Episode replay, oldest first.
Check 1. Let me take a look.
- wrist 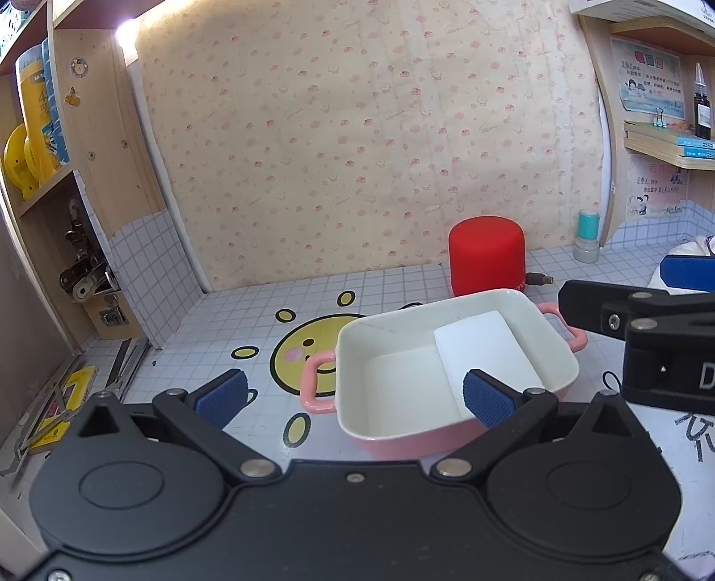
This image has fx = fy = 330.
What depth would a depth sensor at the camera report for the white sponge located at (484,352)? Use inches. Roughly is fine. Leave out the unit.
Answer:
9
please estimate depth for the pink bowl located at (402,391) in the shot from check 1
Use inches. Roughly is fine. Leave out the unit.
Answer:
9
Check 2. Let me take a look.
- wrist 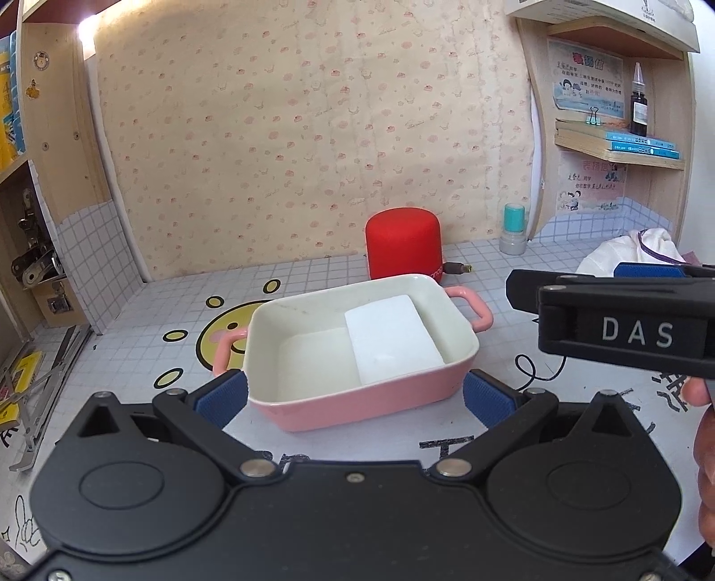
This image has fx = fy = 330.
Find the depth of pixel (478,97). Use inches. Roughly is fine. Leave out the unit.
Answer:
13
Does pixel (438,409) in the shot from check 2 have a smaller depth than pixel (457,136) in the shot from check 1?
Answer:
Yes.
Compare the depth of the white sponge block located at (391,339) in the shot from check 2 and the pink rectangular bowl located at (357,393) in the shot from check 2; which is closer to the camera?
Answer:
pink rectangular bowl
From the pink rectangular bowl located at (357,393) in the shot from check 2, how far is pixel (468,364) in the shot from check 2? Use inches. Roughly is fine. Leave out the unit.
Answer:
3
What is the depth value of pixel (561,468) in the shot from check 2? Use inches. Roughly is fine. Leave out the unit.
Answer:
2
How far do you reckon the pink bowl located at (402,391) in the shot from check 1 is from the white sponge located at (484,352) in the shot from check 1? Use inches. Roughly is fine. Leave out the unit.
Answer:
3
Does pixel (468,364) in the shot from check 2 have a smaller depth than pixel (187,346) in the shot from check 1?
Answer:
Yes.
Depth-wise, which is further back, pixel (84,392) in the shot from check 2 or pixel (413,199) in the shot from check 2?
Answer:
pixel (413,199) in the shot from check 2
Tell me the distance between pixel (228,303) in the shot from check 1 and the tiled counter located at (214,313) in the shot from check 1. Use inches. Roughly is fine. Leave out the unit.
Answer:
1
